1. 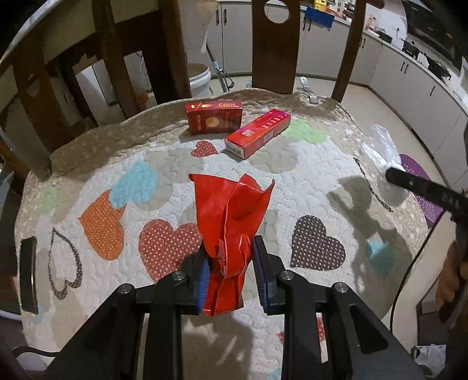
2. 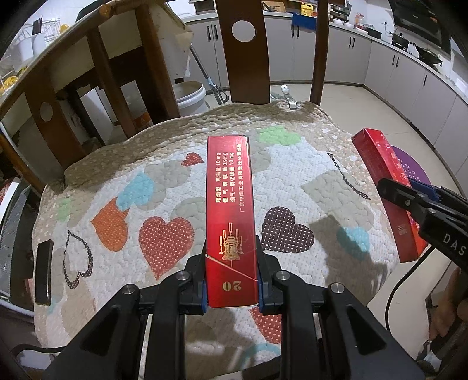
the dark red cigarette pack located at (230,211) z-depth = 3.3 inches
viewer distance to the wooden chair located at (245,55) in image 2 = 11.3 inches
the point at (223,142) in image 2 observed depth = 3.6 inches
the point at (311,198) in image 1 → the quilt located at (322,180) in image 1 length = 1.6 inches
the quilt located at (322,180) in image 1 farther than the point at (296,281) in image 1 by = 7.0 inches
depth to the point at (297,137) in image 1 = 11.6 inches
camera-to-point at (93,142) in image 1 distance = 10.3 inches
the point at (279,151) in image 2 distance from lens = 12.9 inches
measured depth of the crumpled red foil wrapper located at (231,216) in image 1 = 4.1 inches
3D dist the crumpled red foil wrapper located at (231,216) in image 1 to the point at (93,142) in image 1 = 13.0 inches
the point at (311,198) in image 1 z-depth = 9.1 inches
